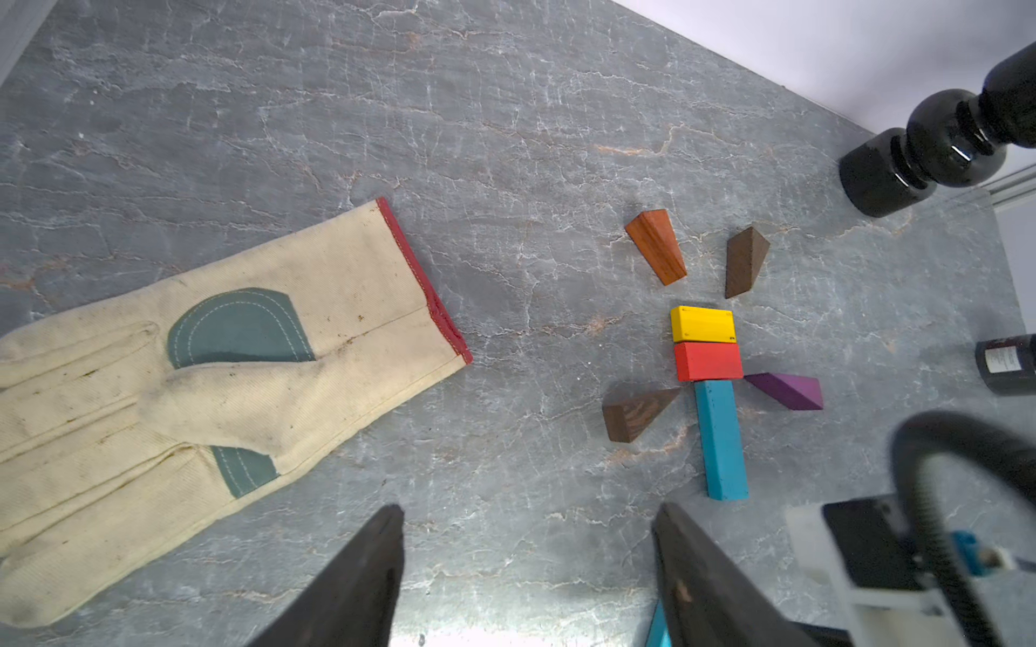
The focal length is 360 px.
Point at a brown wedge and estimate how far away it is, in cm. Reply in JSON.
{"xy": [637, 414], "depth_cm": 26.9}
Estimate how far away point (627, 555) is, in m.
0.27
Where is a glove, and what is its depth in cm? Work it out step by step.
Position in the image: (223, 392)
Edges: (123, 294), (248, 504)
Span in the image = sqrt((248 - 123)**2 + (504 - 294)**2) = 244 px
Actual span ~ 13.5 cm
Depth = focal length * actual span / span in the image = 360 * 13.5 / 244 = 19.9 cm
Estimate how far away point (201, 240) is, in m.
0.24
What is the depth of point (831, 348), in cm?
38.9
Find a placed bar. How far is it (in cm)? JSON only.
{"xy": [719, 440], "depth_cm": 30.2}
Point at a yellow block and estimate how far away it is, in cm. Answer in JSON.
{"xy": [702, 324], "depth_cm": 32.6}
